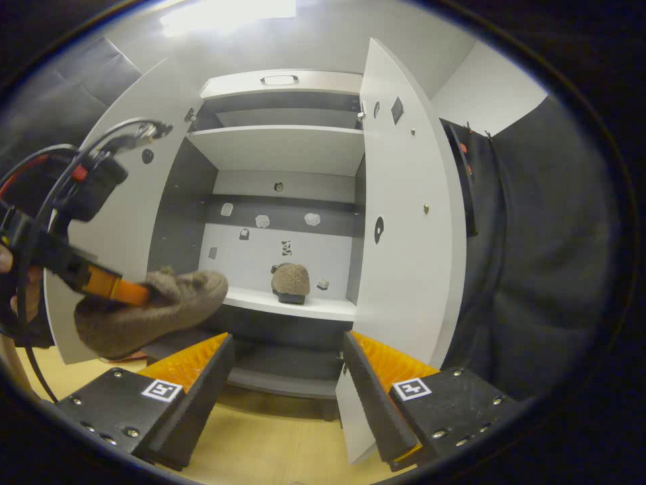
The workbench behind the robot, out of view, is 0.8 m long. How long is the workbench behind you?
0.8 m
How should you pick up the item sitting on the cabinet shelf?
Approach it straight on between the open doors and close the jaws gently around its sides so its soft-looking upper isn't crushed.
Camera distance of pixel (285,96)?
49.2 cm.
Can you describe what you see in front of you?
I see an open white cabinet with grey inner sides and a brown shoe sitting on one of its shelves. On the left, another gripper with orange fingers is holding a second brown shoe, and my own black and orange jaws are at the bottom. Dark material hangs on both sides, and the floor looks like light wood.
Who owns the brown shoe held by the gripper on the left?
I can't tell from the photo who owns it.
